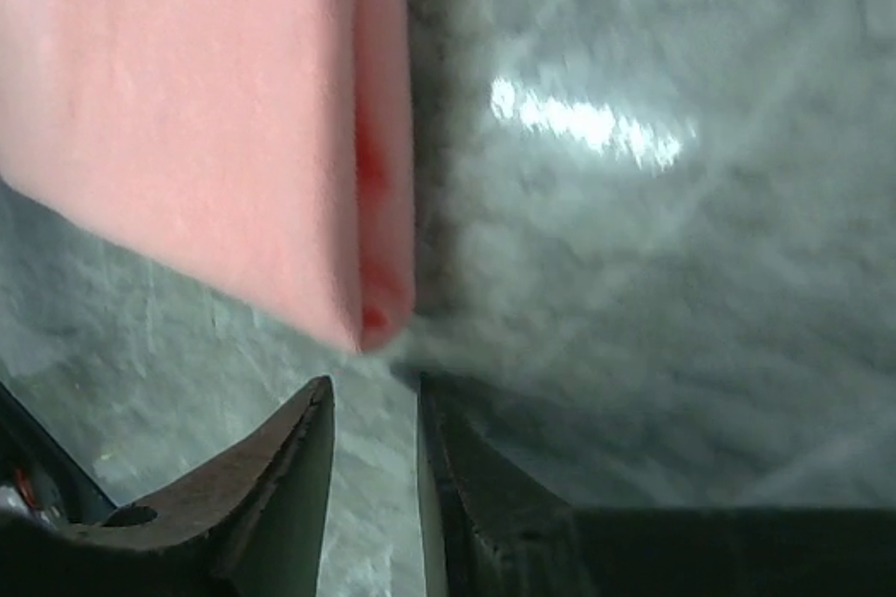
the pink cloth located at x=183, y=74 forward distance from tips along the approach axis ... 39 millimetres
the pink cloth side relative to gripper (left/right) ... left
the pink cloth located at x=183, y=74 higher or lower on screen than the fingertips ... higher
